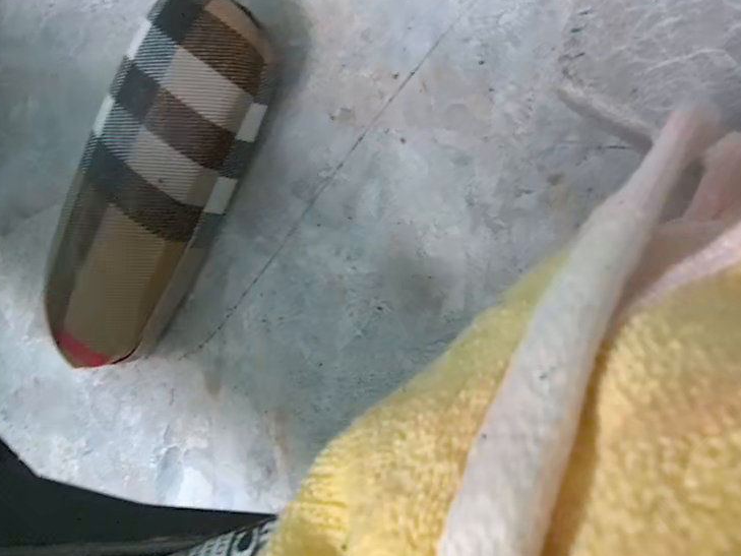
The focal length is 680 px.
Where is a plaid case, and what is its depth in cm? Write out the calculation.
Pixel: (170, 147)
Endpoints: (74, 364), (232, 1)
Apparent size = √((232 − 74)² + (364 − 1)²) = 396 px
Real size ≈ 15.8 cm
Depth = focal length × real size / apparent size = 680 × 15.8 / 396 = 27.1 cm
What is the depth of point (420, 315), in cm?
25.2
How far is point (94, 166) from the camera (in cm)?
28.4
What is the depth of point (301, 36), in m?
0.291
